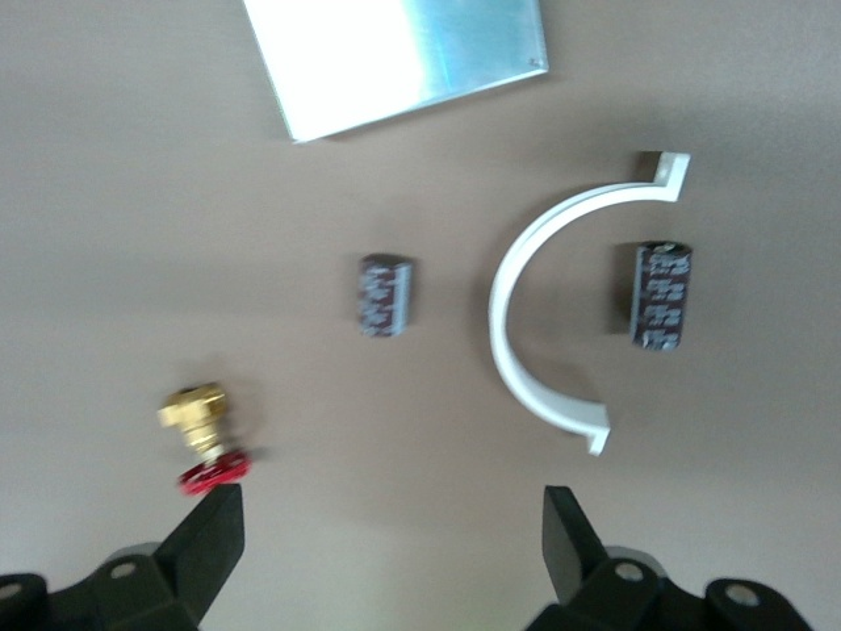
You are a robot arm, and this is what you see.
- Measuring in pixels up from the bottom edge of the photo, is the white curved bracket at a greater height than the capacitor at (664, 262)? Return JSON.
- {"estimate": "no"}
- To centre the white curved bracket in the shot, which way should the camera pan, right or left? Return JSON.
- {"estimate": "right"}
